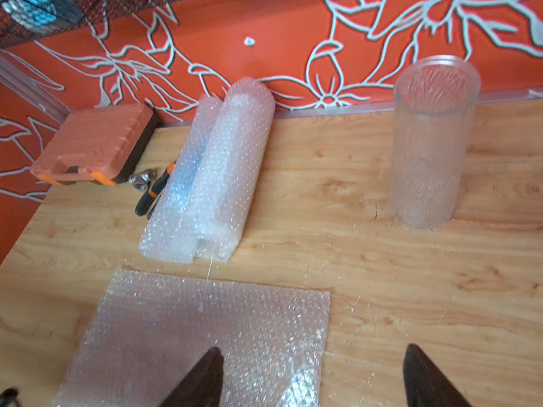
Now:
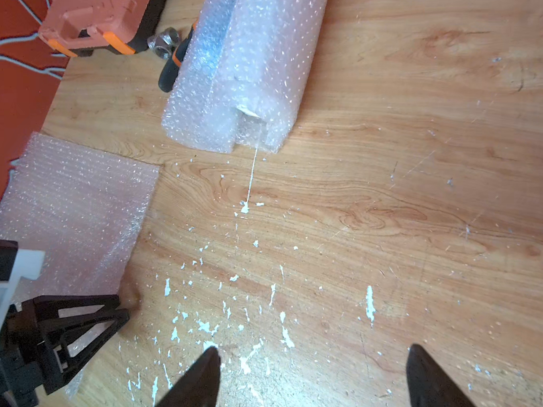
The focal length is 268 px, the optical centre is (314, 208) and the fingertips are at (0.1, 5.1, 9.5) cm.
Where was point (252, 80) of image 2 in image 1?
[208, 219]
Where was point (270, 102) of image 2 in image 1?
[221, 232]
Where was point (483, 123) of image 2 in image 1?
[357, 238]
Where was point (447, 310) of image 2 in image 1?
[343, 370]
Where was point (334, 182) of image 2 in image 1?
[267, 282]
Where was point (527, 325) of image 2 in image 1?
[389, 373]
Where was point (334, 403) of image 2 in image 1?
out of view
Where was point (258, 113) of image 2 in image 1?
[212, 239]
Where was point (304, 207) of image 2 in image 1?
[246, 302]
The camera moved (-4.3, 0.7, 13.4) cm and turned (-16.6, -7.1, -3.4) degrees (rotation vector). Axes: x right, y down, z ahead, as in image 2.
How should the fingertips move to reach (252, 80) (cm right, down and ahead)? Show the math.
Match in image 1: (208, 219)
Lens distortion: small, but non-square pixels can throw off triangulation
Depth by eye ≈ 25.1 cm
Right of the camera ≈ -5.8 cm
Down from the camera ≈ -11.2 cm
Offset = (right, down, depth) − fingertips = (-5.8, -11.2, 25.1) − (0.1, 5.1, 9.5) = (-5.9, -16.3, 15.6) cm
Would the fingertips close on that exact spot? no
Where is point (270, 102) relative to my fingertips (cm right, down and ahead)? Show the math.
Match in image 1: (221, 232)
Lens distortion: small, but non-square pixels can throw off triangulation
Depth by eye ≈ 25.9 cm
Right of the camera ≈ -4.2 cm
Down from the camera ≈ -9.5 cm
Offset = (right, down, depth) − fingertips = (-4.2, -9.5, 25.9) − (0.1, 5.1, 9.5) = (-4.3, -14.6, 16.4) cm
Would the fingertips close on that exact spot? no
